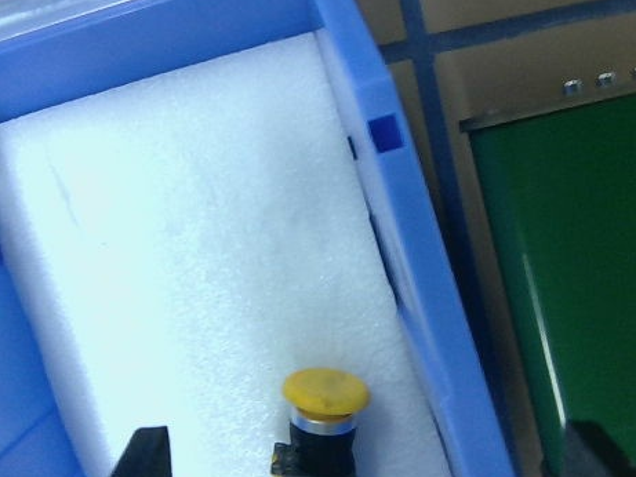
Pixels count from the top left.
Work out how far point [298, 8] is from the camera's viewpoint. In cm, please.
Approximately 27.3 cm.
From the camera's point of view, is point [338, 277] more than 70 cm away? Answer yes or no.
No.
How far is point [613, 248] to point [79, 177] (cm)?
Approximately 23.4 cm.
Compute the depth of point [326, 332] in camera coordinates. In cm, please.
Approximately 30.1 cm.
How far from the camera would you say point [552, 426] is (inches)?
Approximately 10.6 in.
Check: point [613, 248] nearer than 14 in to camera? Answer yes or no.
Yes.
